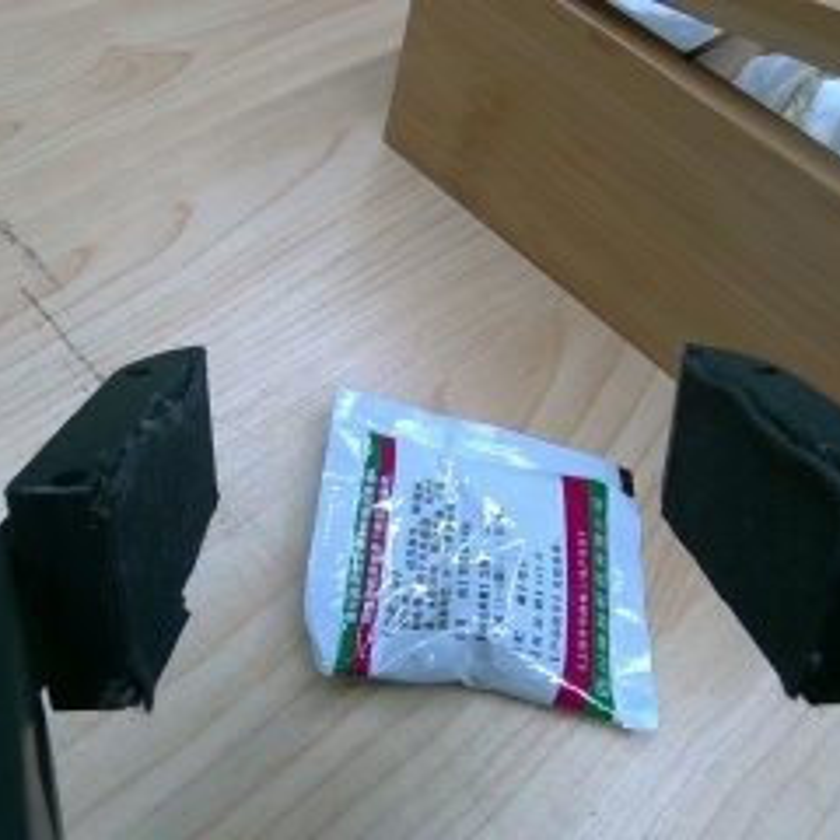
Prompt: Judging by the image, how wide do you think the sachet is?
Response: It's about 80 mm across.

